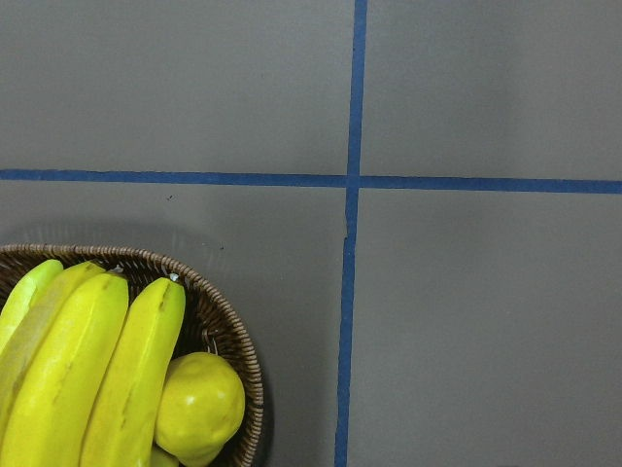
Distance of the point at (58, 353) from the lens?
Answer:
275 mm
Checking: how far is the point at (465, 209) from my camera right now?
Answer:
354 mm
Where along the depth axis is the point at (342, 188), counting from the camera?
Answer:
369 mm
